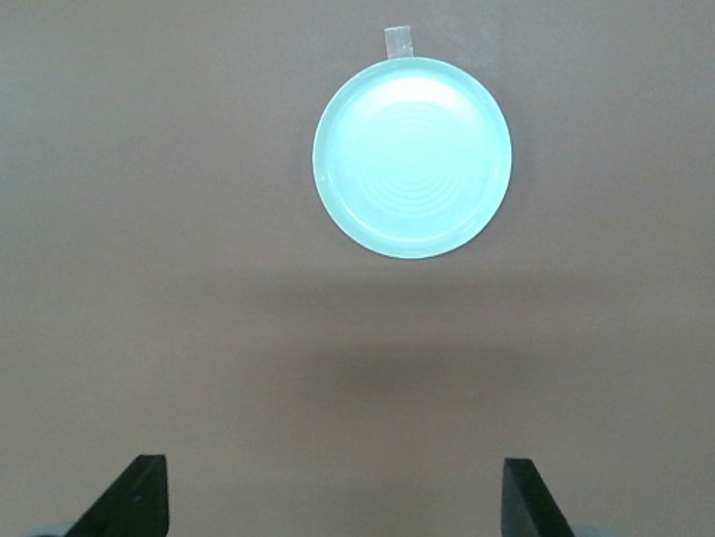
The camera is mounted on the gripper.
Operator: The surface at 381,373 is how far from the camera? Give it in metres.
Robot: 0.586
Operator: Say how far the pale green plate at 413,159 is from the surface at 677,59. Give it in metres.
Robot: 0.249
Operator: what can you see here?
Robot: there's a pale mint plate with a bit of clear, tape-like material at its top edge, on a plain grey-brown surface, plus the dark gripper tips at the bottom.
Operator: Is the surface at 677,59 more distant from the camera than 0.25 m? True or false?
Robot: True
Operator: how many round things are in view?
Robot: there's just one.
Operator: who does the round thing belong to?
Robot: i can't tell who owns it from a photo.
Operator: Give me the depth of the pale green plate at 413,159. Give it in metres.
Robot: 0.534
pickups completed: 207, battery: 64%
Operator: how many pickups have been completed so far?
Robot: 207 pickups have been completed.
